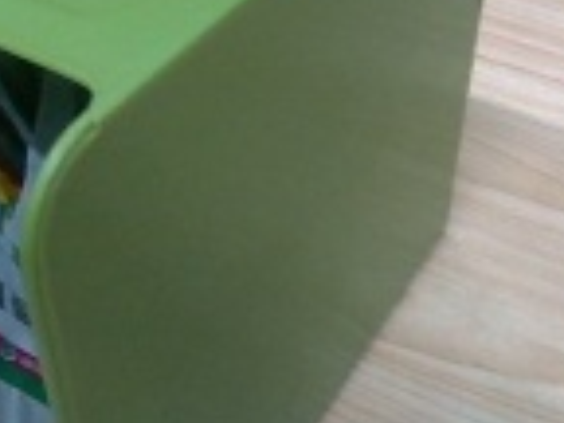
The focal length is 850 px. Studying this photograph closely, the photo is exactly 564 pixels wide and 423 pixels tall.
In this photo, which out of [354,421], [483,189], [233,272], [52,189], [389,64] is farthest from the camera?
[483,189]

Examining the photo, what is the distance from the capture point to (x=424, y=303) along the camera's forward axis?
0.233 m

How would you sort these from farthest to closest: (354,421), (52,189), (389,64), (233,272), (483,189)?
(483,189) → (354,421) → (389,64) → (233,272) → (52,189)

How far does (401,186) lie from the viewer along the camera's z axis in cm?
19.3

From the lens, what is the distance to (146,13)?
3.94 inches

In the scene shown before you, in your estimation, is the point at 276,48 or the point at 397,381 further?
the point at 397,381

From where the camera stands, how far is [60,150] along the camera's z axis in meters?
0.085

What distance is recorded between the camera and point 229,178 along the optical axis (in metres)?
0.118

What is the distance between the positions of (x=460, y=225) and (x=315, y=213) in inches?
4.31

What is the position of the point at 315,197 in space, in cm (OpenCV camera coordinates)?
(0.5, -0.3, 15.0)

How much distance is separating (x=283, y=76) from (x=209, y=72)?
21mm

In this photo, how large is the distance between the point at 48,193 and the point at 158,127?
0.017m

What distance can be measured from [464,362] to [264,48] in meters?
0.131

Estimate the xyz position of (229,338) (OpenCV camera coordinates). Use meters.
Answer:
(-0.009, 0.021, 0.140)

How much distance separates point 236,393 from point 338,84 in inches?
2.22

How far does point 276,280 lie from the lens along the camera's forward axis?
5.84 inches

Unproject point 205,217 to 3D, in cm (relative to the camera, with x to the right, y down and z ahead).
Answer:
(-1.1, 0.1, 11.6)

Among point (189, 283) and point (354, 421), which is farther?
point (354, 421)

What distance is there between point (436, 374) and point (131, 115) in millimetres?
146

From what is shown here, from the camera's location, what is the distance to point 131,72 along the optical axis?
0.092 meters

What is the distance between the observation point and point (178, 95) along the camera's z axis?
9.8 cm

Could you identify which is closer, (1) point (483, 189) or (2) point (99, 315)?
(2) point (99, 315)

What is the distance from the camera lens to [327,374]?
19.8cm
